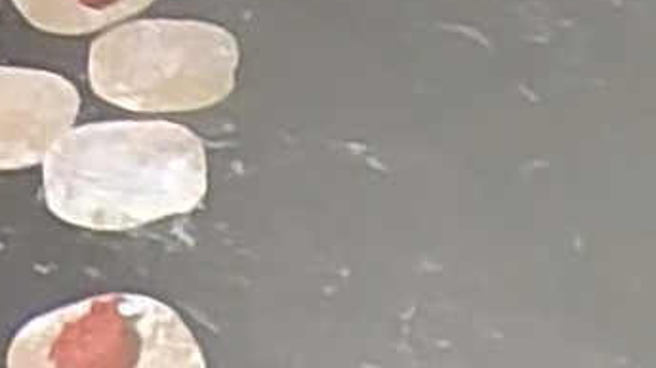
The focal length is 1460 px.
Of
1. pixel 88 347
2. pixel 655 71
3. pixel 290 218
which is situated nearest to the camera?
pixel 88 347

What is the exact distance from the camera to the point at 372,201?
0.755 m

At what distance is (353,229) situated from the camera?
733 mm

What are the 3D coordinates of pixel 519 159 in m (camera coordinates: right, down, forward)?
(0.101, -0.013, 0.771)

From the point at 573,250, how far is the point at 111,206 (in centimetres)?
23.3

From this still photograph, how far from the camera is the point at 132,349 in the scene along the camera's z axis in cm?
66.9

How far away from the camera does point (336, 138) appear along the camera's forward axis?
31.20 inches

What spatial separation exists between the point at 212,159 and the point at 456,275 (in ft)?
0.490

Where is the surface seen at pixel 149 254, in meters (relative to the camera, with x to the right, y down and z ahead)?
(-0.088, 0.035, 0.725)

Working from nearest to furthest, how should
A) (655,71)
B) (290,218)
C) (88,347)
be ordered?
(88,347) → (290,218) → (655,71)

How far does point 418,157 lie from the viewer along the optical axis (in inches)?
30.60

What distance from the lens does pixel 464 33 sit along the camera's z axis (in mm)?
842

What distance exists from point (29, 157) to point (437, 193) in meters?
0.215

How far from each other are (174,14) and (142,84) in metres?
0.066

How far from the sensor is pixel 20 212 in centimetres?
74.9

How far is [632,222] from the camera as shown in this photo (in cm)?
72.6

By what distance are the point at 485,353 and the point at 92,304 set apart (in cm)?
18.5

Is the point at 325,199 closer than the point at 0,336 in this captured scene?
No

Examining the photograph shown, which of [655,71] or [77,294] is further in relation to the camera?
[655,71]

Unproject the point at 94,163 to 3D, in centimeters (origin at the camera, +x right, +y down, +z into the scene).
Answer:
(-12.3, -1.1, 77.1)

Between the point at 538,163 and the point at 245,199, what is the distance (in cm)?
15.5

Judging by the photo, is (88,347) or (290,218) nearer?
(88,347)

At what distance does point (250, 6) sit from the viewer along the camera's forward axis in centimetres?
88.3
